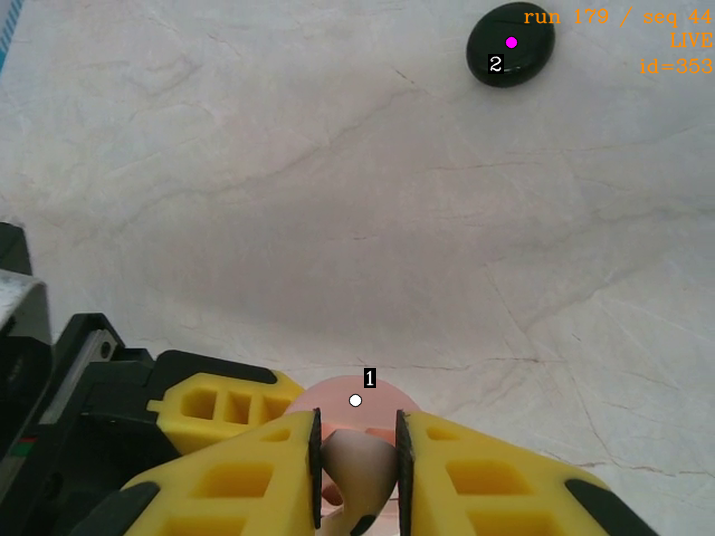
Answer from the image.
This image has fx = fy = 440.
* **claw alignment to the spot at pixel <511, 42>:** Right: 88mm / up: 79mm.
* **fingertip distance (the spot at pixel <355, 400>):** 34mm.
